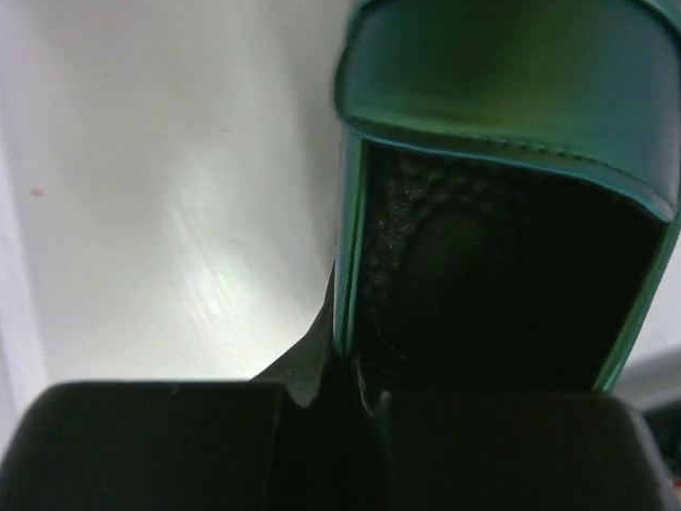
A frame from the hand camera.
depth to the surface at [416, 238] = 18.0 centimeters
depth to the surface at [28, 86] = 16.1 centimeters
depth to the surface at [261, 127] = 18.1 centimeters
